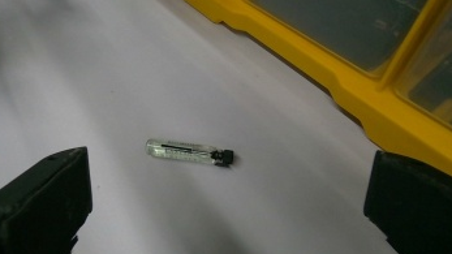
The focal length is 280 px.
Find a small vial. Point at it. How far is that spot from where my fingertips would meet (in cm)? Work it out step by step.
Where the fingertips would meet: at (221, 152), depth ≈ 11.2 cm
Small vial: at (163, 149), depth ≈ 17.1 cm
Ahead = object depth − fingertip depth = 17.1 − 11.2 = 5.9 cm
Right of the fingertips ≈ -3.0 cm
Down from the fingertips ≈ 0.2 cm
Distance = √(ahead² + right² + down²) = √(5.9² + (-3.0)² + 0.2²) = 6.6 cm
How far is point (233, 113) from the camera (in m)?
0.183
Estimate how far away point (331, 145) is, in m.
0.161
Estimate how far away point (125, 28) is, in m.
0.248
